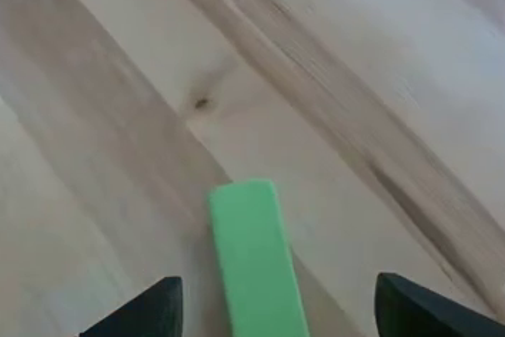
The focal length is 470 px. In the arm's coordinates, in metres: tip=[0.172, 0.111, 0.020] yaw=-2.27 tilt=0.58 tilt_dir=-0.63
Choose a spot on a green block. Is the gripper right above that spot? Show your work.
Green block: pixel (258, 282)
Going straight down, the gripper lands at: (283, 306)
Error right in the picture: about -0.007 m
Error up in the picture: about 0.008 m
Picture right, in the arm's axes = (cos(yaw), sin(yaw)) = (cos(-2.27), sin(-2.27)) = (-0.644, -0.765)
Picture up, in the arm's axes = (-sin(yaw), cos(yaw)) = (0.765, -0.644)
Move = error right * picture right + error up * picture up = -0.007 * (-0.644, -0.765) + 0.008 * (0.765, -0.644) = (0.011, 0.000) m
New position = tip + move = (0.172, 0.111) + (0.011, 0.000) = (0.183, 0.111) m
Distance to move = sqrt(0.011^2 + 0.000^2) = 0.011 m
Lined up (within 0.02 m)? 0.011 < 0.02, so yes
